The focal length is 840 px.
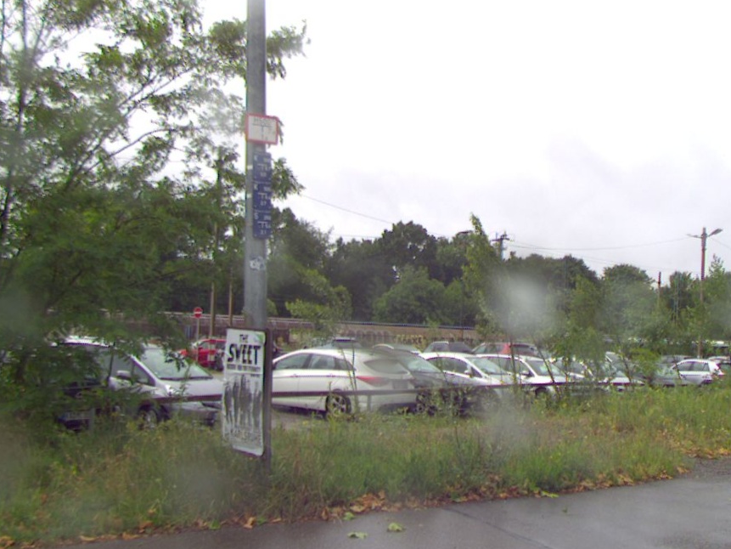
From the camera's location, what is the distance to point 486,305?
20.3 metres

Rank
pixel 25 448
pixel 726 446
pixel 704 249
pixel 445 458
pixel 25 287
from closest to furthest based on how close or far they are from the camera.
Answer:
1. pixel 445 458
2. pixel 25 448
3. pixel 25 287
4. pixel 726 446
5. pixel 704 249

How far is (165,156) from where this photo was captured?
34.6 ft

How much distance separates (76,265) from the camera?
8.40 m

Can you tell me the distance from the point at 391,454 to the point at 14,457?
2.96m

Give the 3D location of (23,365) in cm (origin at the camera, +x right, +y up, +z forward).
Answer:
(-360, -94, 902)

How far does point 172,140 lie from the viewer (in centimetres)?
1048

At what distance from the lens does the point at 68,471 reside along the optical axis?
6340mm

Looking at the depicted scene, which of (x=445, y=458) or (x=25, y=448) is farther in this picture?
(x=25, y=448)

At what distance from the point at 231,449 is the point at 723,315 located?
24100 millimetres

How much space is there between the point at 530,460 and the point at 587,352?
50.8 feet

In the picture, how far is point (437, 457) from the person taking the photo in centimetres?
678

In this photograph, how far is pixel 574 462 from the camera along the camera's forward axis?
7134 mm

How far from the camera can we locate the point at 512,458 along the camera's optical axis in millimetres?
7483

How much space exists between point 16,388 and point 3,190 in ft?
6.52

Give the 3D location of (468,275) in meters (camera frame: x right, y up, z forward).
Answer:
(2.47, -0.05, 19.99)

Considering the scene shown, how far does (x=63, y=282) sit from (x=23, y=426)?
1.65 m

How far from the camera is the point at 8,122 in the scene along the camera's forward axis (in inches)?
337

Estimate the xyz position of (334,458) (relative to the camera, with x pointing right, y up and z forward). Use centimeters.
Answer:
(-26, -153, 719)

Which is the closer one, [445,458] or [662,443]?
[445,458]

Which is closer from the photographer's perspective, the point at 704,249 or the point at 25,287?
the point at 25,287

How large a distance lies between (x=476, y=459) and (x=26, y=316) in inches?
180

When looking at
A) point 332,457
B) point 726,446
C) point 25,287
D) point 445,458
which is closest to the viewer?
point 445,458
